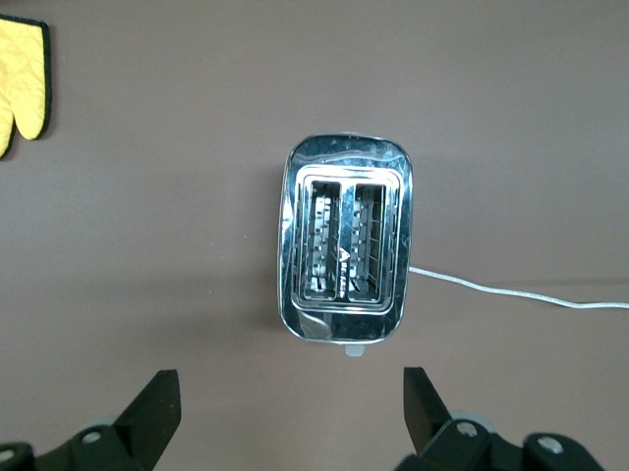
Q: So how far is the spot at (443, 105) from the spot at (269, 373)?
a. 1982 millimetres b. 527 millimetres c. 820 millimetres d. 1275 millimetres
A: b.
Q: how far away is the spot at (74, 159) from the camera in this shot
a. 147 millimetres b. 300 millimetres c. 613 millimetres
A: c.
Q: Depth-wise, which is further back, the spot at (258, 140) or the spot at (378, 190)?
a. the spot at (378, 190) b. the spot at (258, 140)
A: b.
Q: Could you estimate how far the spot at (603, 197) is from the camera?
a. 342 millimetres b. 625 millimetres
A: b.
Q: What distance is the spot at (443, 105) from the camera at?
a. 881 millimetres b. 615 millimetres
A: b.
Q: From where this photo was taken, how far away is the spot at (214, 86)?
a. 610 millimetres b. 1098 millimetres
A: a.
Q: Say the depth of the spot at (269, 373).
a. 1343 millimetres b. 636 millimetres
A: b.
